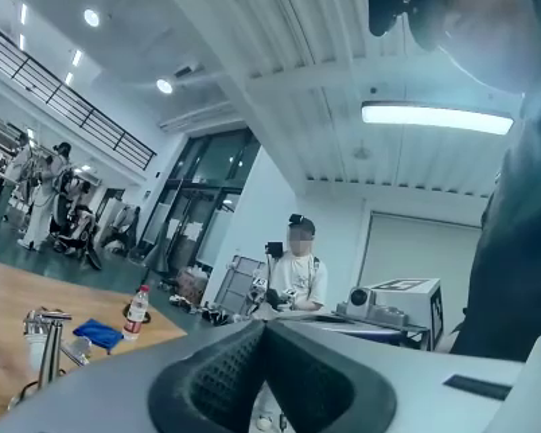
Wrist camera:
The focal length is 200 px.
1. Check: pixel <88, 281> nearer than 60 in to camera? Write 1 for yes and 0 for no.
0
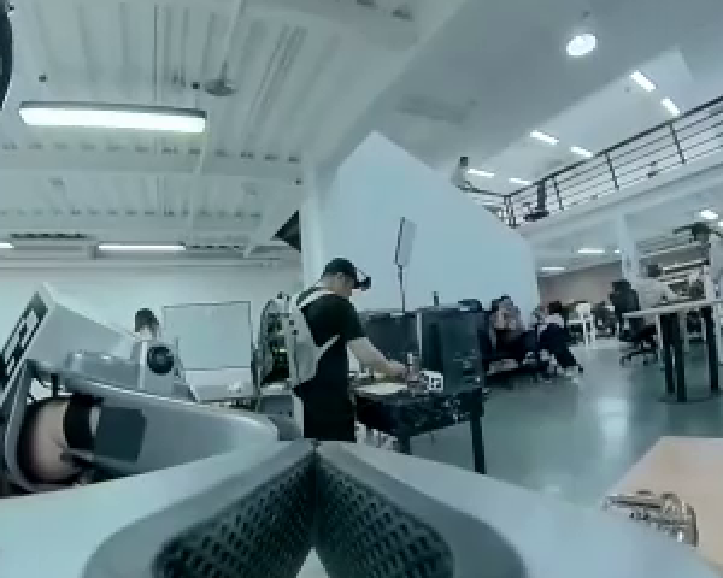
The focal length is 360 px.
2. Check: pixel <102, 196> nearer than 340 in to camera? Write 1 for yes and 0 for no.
1
